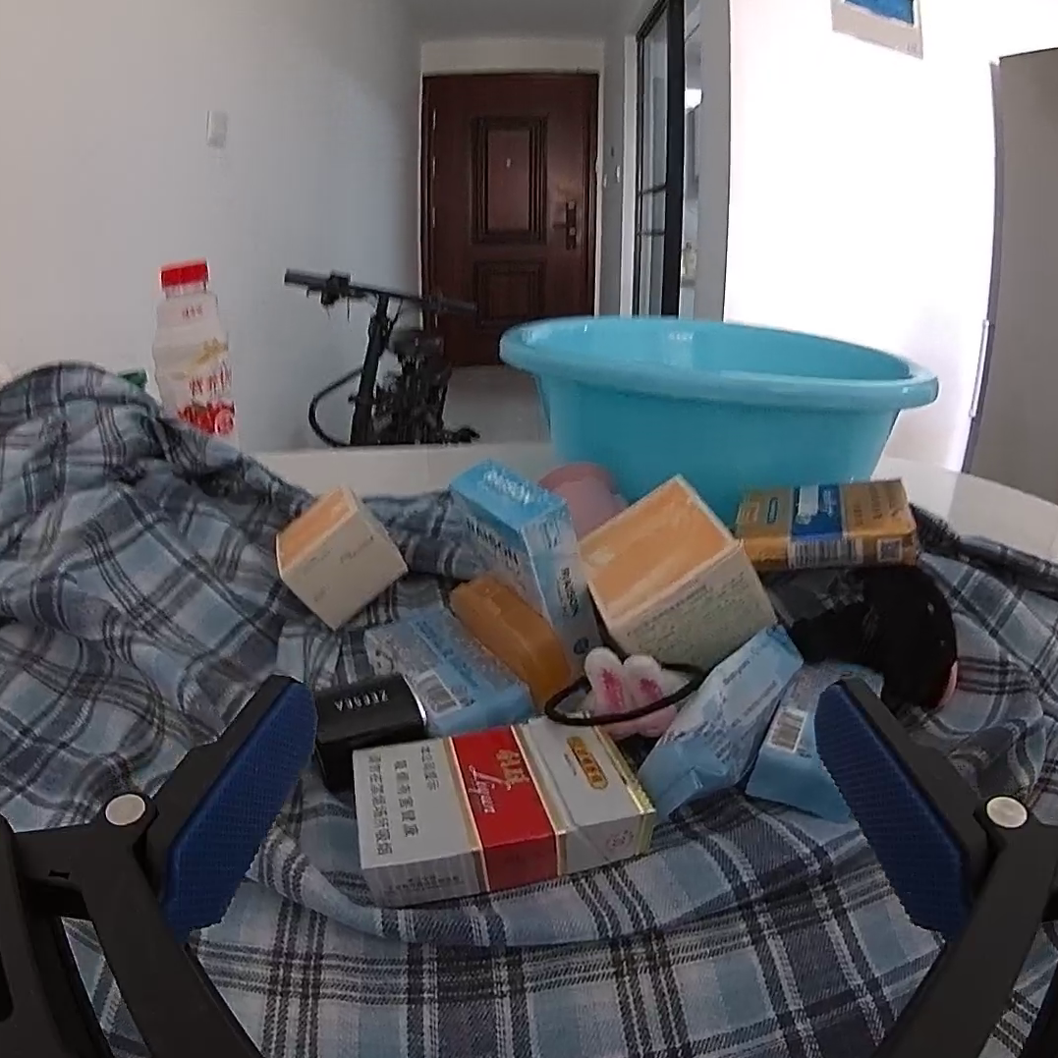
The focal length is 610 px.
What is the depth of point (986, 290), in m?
1.511
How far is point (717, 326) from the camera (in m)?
0.534
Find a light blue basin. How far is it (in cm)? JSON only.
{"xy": [712, 402], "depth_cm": 29.2}
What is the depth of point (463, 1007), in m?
0.122
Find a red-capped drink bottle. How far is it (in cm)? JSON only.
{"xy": [194, 357], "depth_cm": 38.5}
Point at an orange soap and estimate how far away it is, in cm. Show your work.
Pixel: (511, 633)
Opposite edges: (492, 655), (539, 611)
Size in pixels = sqrt((539 - 492)^2 + (655 - 611)^2) = 64 px
Real size ≈ 2.6 cm
Distance = focal length * real size / size in pixels = 610 * 2.6 / 64 = 24.8 cm
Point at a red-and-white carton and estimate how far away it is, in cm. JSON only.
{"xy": [503, 809], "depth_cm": 16.3}
